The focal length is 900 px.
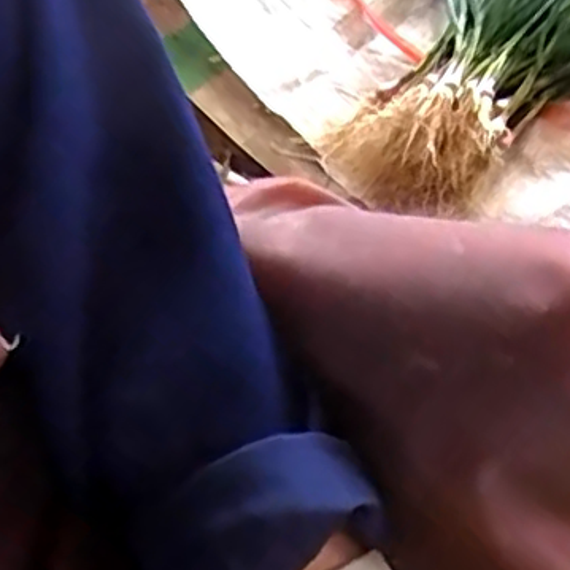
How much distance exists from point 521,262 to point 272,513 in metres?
0.124

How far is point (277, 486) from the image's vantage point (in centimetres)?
32.3

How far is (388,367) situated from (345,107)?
666mm

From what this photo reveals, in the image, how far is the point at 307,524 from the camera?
31.7 centimetres

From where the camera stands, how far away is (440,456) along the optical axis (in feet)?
1.074

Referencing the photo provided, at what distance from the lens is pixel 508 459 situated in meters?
0.312

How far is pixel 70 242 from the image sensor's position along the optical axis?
307mm

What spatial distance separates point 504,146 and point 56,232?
65.3 cm

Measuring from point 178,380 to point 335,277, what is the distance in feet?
0.233

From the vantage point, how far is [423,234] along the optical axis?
350 mm

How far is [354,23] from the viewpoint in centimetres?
99.6

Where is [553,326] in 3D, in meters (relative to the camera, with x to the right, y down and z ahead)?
(0.092, 0.015, 0.300)

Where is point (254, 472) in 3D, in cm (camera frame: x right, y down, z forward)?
(-0.9, 6.6, 32.6)

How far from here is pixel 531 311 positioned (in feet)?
0.998

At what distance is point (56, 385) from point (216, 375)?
0.054 m

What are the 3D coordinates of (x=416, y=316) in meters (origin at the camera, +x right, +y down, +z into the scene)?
(0.049, 0.012, 0.329)

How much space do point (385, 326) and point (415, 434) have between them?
41 mm

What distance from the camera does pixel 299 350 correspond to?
0.357 meters
